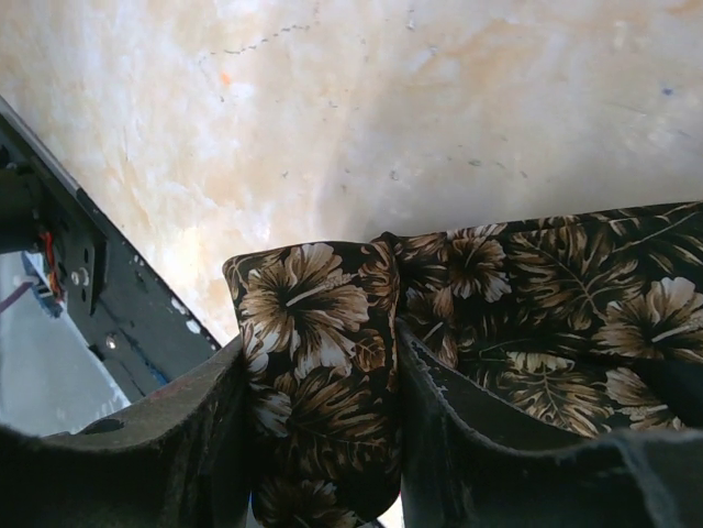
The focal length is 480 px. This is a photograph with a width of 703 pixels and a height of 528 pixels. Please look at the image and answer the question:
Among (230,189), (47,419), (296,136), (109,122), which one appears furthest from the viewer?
(47,419)

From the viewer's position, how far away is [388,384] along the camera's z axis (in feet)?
0.35

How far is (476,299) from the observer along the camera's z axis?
0.14 m

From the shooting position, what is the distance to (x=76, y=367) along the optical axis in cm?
39.6

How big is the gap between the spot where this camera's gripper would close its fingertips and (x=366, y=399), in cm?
4.6

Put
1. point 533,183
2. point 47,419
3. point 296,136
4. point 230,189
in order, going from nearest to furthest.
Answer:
point 533,183, point 296,136, point 230,189, point 47,419

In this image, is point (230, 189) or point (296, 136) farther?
point (230, 189)

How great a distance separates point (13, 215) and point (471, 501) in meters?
0.37

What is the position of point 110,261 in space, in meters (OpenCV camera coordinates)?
(-0.162, -0.002, 0.314)

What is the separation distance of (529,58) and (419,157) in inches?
1.65

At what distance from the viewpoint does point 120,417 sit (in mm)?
78

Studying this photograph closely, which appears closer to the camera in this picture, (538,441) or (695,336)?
(538,441)

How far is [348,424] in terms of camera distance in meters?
0.10

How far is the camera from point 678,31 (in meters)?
0.10

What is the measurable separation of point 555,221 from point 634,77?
0.04 m

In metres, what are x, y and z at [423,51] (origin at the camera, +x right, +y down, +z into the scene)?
(0.021, -0.063, 0.142)

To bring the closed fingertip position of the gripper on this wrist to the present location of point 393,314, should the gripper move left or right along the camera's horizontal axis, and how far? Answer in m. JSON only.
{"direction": "right", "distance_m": 0.018}

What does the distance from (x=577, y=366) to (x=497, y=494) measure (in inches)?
3.44

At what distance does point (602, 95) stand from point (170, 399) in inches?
4.64

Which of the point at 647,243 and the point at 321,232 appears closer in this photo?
the point at 647,243

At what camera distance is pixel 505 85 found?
0.423 feet

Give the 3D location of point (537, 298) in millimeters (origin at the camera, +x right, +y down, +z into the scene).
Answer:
(49, 9, 127)

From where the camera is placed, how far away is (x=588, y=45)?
0.377 feet

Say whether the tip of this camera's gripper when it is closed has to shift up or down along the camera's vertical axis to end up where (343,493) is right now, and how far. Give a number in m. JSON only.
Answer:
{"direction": "down", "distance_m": 0.029}

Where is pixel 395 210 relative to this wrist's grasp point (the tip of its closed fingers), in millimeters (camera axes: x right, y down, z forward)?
(23, -39, 12)

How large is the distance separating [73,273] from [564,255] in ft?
1.07

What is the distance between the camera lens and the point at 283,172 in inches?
7.52
